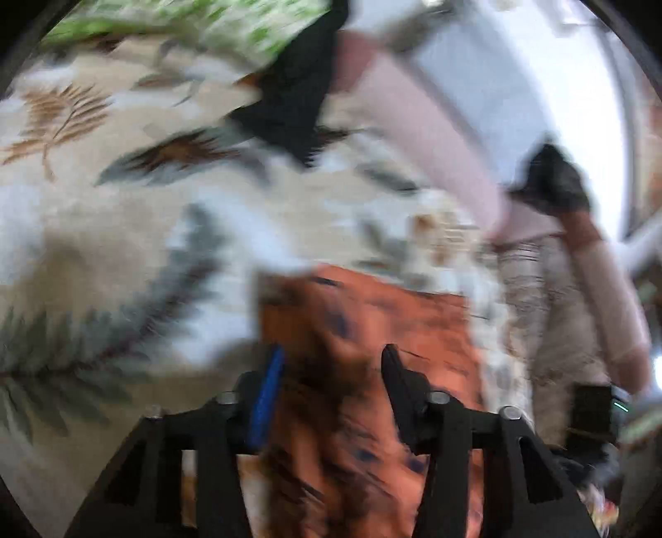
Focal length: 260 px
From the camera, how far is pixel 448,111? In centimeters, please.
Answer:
~51.2 cm
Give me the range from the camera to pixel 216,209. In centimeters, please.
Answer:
~12.8 cm
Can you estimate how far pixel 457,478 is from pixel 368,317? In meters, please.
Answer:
~0.103 m
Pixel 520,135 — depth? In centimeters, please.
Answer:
~55.7 cm
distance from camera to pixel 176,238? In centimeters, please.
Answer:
~11.0 cm
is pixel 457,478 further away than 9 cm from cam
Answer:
no
